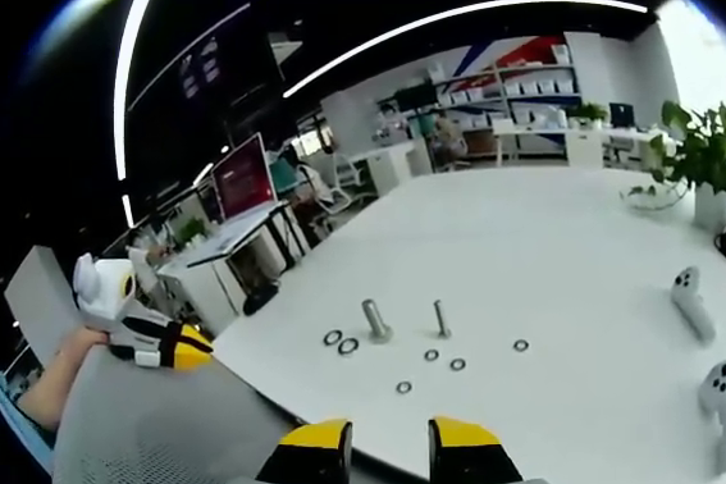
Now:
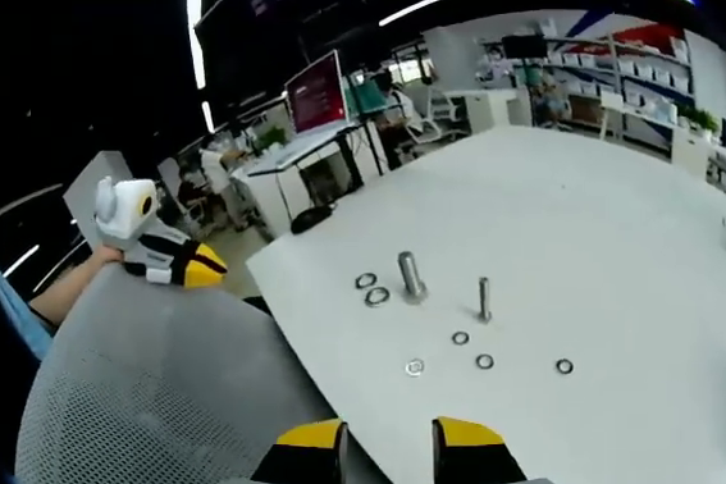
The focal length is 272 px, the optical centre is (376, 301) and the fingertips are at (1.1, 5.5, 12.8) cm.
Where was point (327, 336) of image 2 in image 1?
[313, 389]
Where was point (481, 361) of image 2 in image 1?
[455, 364]
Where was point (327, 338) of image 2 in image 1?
[314, 391]
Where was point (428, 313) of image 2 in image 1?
[397, 345]
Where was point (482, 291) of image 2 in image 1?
[438, 312]
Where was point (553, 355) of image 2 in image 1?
[510, 340]
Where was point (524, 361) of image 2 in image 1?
[488, 355]
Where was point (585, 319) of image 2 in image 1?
[526, 308]
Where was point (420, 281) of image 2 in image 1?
[383, 323]
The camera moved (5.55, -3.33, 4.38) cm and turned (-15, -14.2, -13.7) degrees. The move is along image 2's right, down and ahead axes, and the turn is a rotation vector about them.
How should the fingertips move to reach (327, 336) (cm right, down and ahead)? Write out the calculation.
Same point in image 1: (313, 389)
Lens distortion: too large to triangulate
Depth by eye ≈ 35.3 cm
Right of the camera ≈ -6.6 cm
Down from the camera ≈ 4.6 cm
Offset = (right, down, depth) - fingertips = (-6.6, 4.6, 35.3) - (1.1, 5.5, 12.8) = (-7.7, -0.9, 22.5) cm
Would closing now pinch that exact spot? no
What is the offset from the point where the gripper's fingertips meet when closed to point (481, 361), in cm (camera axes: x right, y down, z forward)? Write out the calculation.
Same point in image 1: (455, 364)
Lens distortion: too large to triangulate
Depth by eye ≈ 25.8 cm
Right of the camera ≈ 10.7 cm
Down from the camera ≈ 6.2 cm
Offset = (right, down, depth) - fingertips = (10.7, 6.2, 25.8) - (1.1, 5.5, 12.8) = (9.6, 0.7, 13.0) cm
Would closing now pinch that exact spot? no
